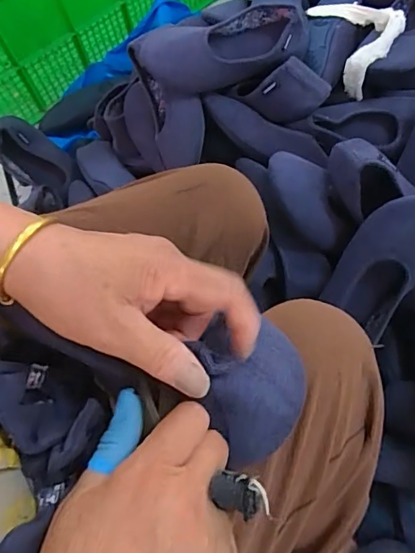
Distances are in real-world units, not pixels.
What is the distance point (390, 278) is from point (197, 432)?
1.158ft

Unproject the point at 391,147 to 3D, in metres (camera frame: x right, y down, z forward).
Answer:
(0.274, -0.192, 0.640)

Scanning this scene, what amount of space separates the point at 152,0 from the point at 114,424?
3.596 ft

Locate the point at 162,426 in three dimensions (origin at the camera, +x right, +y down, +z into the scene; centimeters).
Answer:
(-2.1, 7.4, 26.7)

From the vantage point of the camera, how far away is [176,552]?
0.240m

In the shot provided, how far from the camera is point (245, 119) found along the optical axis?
2.109ft

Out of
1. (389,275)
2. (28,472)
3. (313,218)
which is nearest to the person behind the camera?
(28,472)

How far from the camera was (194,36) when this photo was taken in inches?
23.20

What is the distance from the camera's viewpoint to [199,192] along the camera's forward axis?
1.370ft

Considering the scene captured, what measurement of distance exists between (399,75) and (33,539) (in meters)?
0.728

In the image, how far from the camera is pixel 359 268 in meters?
0.529

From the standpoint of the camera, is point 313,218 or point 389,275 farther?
point 313,218

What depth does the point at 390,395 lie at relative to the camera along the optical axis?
66.8 cm

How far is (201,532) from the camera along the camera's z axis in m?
0.247

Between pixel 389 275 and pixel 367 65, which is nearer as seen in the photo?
pixel 389 275

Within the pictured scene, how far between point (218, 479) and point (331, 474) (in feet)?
0.377

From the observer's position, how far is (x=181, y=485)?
0.253 metres

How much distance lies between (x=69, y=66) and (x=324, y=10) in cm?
64.0

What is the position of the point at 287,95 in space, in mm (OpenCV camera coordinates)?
(113, -257, 608)

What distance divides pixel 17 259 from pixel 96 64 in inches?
37.41

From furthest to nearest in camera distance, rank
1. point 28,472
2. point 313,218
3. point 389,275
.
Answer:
point 313,218
point 389,275
point 28,472

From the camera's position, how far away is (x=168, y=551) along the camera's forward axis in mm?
239
